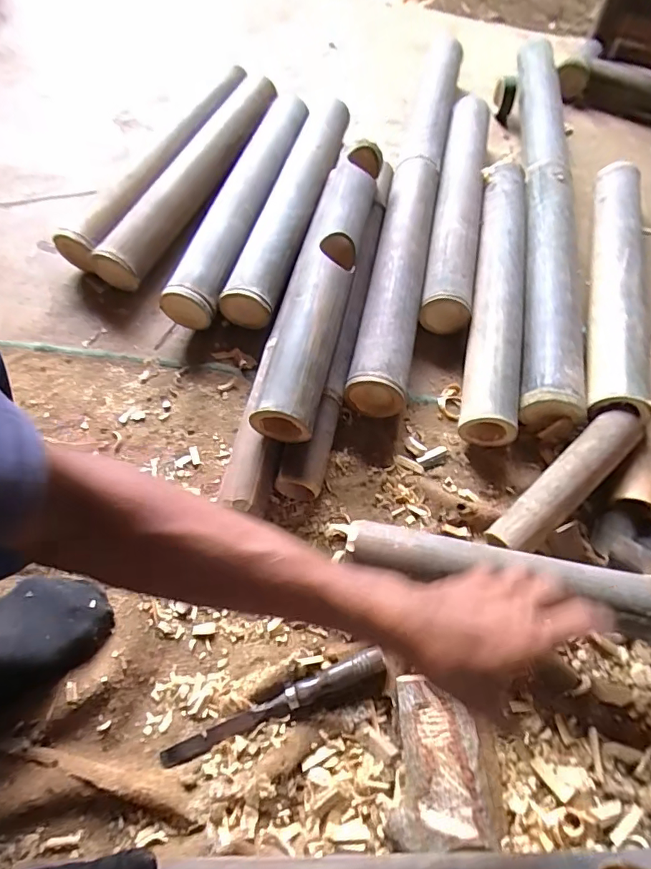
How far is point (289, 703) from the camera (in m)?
0.491
